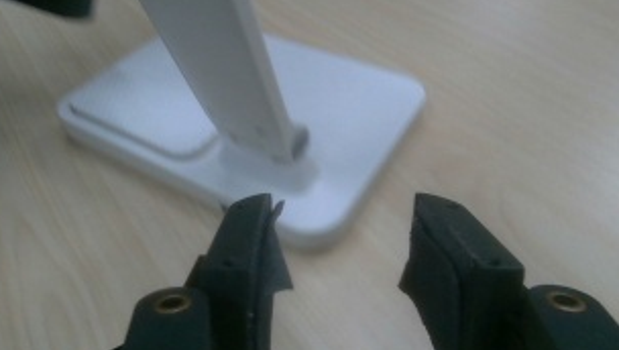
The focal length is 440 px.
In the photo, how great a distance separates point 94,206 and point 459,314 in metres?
0.190

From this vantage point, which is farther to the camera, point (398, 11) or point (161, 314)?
point (398, 11)

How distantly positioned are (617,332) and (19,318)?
0.659 feet

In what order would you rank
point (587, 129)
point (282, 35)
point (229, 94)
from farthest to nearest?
point (282, 35) → point (587, 129) → point (229, 94)

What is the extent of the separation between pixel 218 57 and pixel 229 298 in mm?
95

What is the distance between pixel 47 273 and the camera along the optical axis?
7.40 inches

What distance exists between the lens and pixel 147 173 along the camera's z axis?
8.88 inches

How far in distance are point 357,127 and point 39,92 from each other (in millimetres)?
199

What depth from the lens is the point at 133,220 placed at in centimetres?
20.6

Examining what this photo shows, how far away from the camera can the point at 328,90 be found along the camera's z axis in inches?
9.65

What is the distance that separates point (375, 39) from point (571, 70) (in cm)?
12.0

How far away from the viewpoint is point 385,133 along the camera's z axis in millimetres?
221

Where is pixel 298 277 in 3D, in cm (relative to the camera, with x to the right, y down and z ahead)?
(-0.5, 4.3, 18.3)

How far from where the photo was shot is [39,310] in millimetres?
177

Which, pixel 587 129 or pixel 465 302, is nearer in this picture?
pixel 465 302

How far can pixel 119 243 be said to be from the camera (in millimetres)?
198

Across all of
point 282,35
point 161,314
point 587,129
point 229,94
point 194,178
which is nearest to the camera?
point 161,314

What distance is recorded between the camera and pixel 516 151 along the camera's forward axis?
22.8 cm

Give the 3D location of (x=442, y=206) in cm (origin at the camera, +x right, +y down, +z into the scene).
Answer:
(2.8, 0.7, 9.4)

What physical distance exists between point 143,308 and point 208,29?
93 millimetres

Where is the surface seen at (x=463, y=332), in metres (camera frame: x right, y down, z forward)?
(0.026, 0.027, 0.073)

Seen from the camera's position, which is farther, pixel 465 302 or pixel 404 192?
pixel 404 192

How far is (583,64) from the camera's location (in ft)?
0.903
